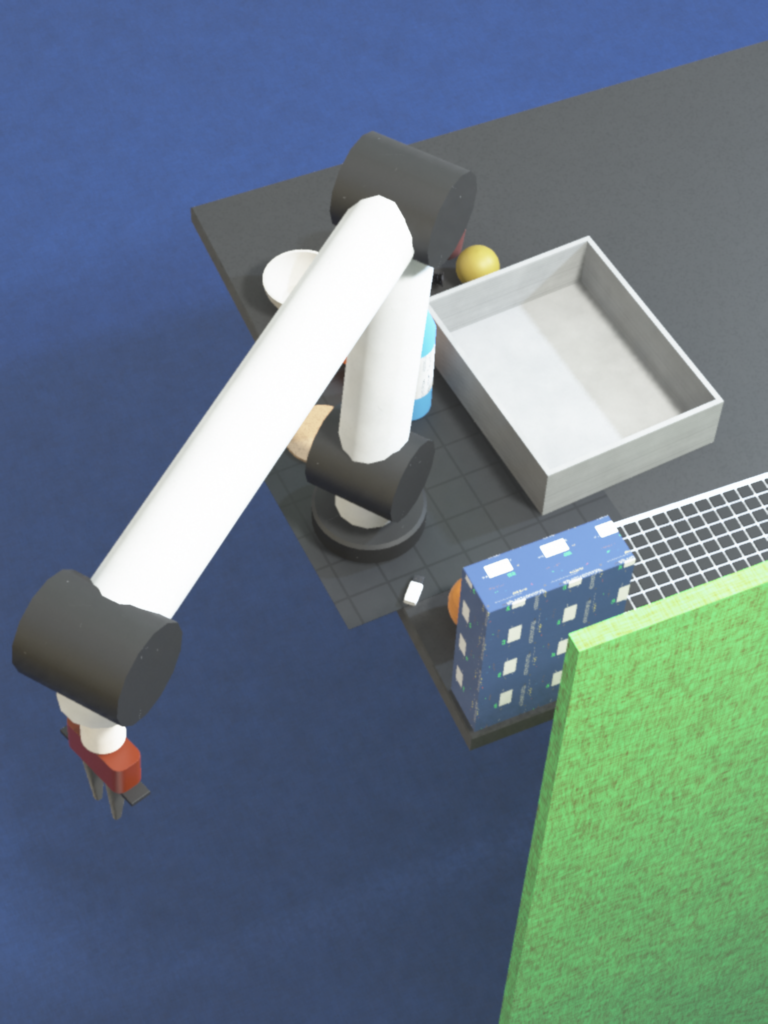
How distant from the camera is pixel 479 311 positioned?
251.5 cm

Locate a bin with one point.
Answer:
(570, 374)

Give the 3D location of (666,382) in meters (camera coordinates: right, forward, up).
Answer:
(0.355, 2.465, 0.163)

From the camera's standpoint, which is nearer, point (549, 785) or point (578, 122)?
point (549, 785)

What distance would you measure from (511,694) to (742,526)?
389mm

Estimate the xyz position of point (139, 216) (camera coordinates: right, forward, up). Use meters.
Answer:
(-0.487, 3.916, 0.589)

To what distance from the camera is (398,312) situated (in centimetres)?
204.4

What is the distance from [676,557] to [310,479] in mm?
440

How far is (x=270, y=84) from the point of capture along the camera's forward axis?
415.4 cm

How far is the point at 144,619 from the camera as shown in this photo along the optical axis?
172.7 cm

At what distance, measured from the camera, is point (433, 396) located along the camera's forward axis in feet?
8.068

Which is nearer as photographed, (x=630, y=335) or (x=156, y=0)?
(x=630, y=335)

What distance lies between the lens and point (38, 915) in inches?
119.16

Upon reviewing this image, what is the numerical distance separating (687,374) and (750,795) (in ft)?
1.794

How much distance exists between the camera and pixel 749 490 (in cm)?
236.2

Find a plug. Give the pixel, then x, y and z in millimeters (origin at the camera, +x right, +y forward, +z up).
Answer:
[414,590], at (35, 2276, -91)

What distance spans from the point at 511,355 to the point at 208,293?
141.1cm

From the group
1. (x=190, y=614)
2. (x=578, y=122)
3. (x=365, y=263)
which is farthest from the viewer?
(x=190, y=614)

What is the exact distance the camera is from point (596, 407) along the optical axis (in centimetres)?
245.0
